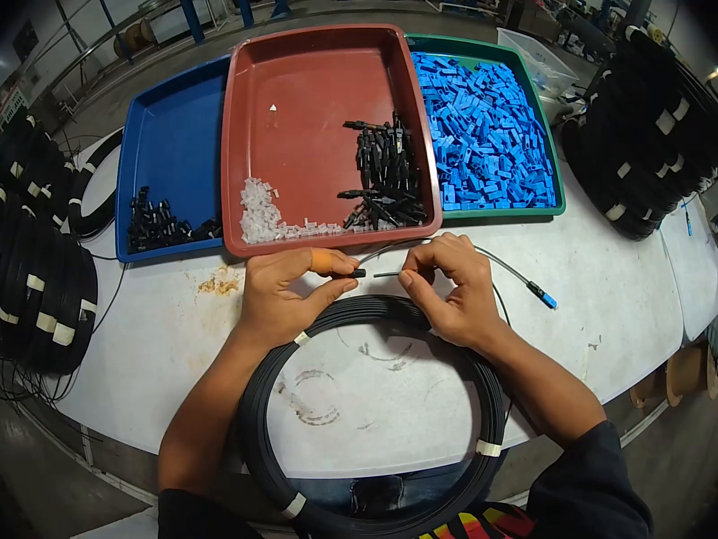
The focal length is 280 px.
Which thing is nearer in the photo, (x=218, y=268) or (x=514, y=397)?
(x=514, y=397)

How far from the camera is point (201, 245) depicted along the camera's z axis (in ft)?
1.07

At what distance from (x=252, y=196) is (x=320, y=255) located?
0.598ft

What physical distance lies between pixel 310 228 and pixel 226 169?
136mm

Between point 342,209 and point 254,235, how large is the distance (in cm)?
11.9

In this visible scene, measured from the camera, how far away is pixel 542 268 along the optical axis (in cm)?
33.6

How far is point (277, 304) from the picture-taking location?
23.1 cm

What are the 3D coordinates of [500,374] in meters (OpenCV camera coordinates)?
(0.154, 0.114, 0.256)

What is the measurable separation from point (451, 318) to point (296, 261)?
140 mm

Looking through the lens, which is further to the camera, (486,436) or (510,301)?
(510,301)

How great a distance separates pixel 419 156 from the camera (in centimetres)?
33.2

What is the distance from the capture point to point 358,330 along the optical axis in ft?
1.03

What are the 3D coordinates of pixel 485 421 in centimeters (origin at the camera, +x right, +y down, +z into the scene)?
(14.1, 16.9, 25.1)

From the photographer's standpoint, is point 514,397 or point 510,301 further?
point 510,301

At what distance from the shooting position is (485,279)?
0.22 metres

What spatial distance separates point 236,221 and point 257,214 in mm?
32

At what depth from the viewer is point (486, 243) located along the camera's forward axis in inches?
13.76

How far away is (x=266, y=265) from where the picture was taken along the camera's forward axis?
0.729ft

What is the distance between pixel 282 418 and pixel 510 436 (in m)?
0.28

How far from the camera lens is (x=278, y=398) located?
11.20 inches

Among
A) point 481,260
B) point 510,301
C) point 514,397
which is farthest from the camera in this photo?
point 510,301

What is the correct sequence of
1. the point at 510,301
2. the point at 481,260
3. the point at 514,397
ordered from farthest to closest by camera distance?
the point at 510,301
the point at 514,397
the point at 481,260

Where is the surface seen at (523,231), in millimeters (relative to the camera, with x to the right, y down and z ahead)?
(245, -57, 357)
